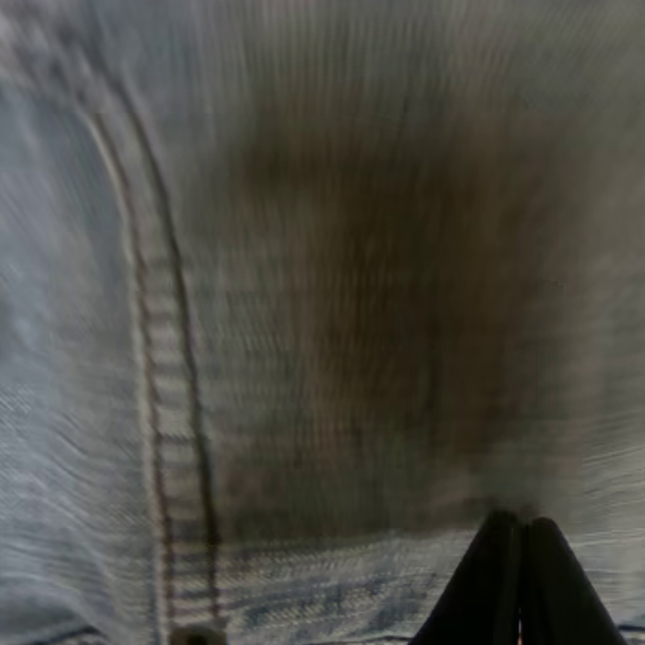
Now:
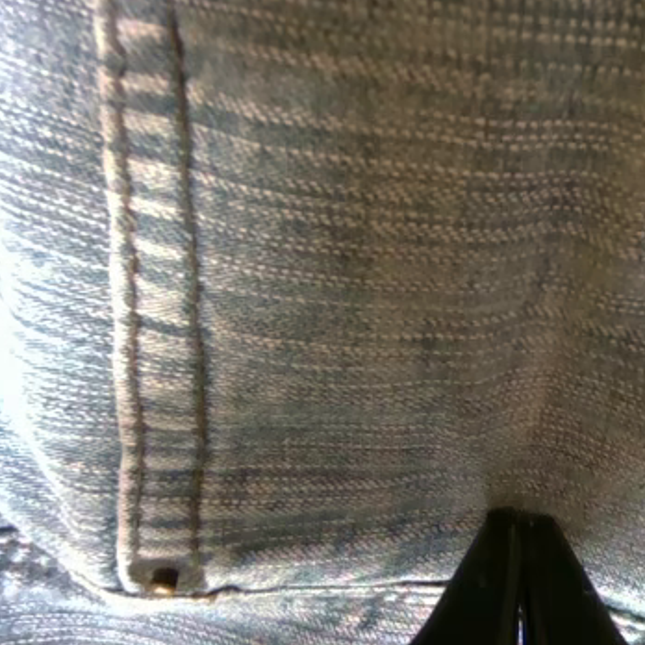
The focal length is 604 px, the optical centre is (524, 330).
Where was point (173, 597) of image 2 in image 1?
out of view
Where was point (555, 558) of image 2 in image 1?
on the gripper
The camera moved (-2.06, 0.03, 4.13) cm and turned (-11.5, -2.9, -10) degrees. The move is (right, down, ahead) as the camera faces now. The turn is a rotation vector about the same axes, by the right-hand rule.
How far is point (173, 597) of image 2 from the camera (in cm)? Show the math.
Same point in image 1: out of view, so can't triangulate
Depth ≈ 9.4 cm
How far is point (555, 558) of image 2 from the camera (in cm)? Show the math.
Same point in image 1: it moves with the camera, so can't triangulate
Depth ≈ 7.5 cm
